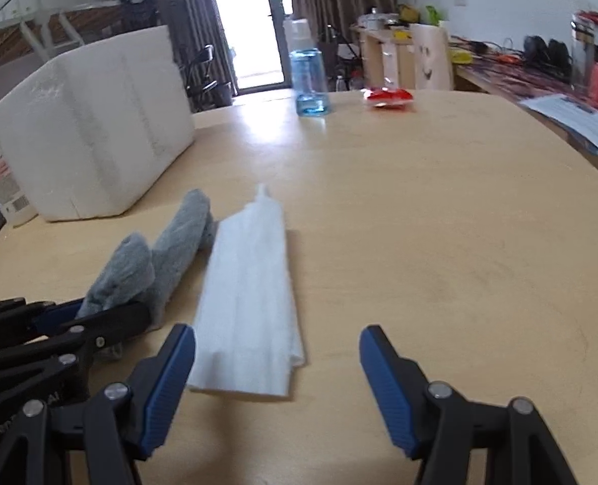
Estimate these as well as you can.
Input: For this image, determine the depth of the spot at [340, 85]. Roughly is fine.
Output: Around 2.47 m.
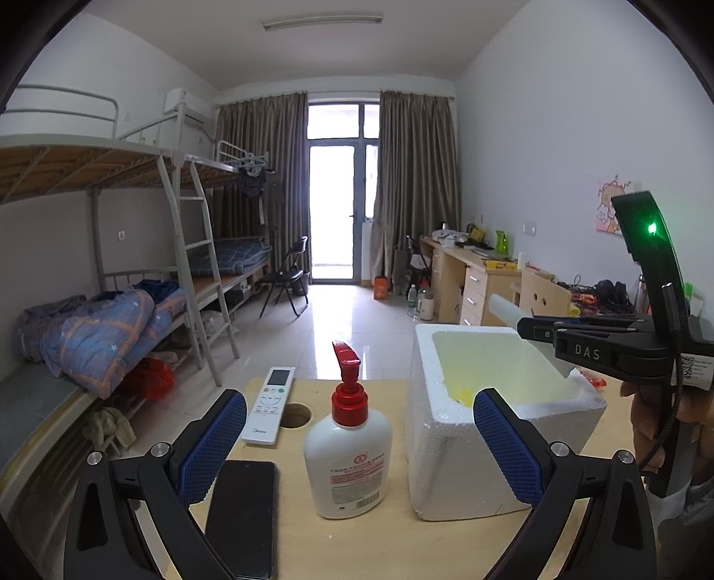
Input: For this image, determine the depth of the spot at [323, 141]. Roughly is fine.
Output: Around 3.19 m.
